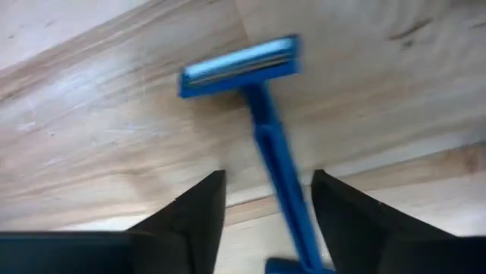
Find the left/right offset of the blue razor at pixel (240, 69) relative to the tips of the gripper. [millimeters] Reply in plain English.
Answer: The left/right gap between the gripper fingers and the blue razor at pixel (240, 69) measures 11 mm left.
